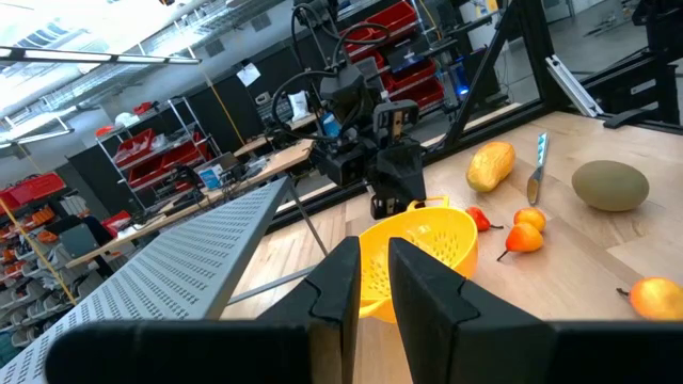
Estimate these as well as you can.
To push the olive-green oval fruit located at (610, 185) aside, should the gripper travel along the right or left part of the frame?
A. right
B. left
A

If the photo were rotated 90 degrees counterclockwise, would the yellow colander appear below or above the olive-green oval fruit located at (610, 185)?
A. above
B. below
B

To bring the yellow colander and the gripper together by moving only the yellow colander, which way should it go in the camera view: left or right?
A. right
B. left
B

